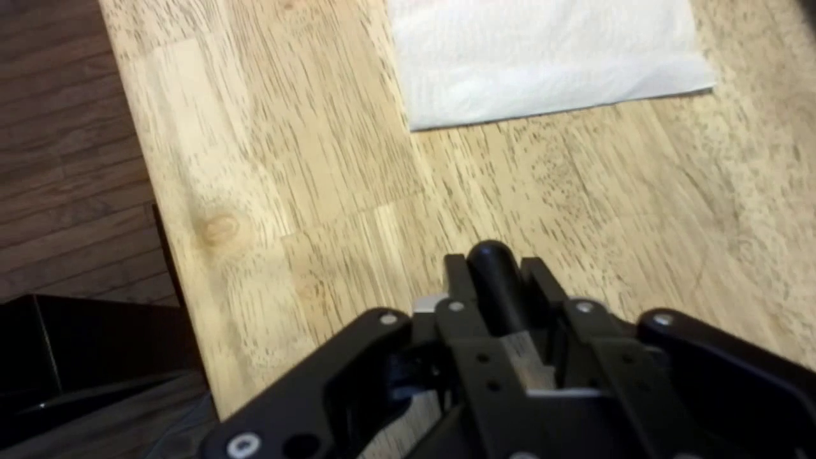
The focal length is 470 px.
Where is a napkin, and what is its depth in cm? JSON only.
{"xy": [548, 70], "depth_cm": 20.9}
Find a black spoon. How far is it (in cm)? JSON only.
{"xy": [496, 280], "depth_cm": 15.4}
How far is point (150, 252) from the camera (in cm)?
109.4
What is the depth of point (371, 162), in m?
0.20
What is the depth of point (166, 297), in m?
1.08
